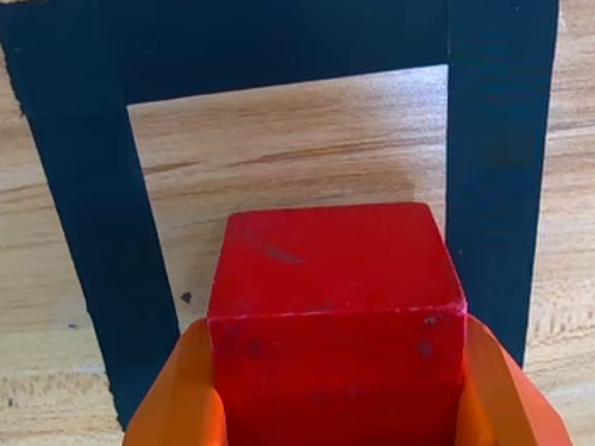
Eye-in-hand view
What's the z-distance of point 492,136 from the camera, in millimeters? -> ~137 mm
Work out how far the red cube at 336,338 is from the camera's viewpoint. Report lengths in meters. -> ~0.104 m
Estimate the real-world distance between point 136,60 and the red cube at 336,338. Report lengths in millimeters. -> ~66 mm
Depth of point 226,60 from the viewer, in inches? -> ~5.1 in
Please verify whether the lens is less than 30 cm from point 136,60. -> yes
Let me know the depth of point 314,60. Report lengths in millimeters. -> ~130 mm
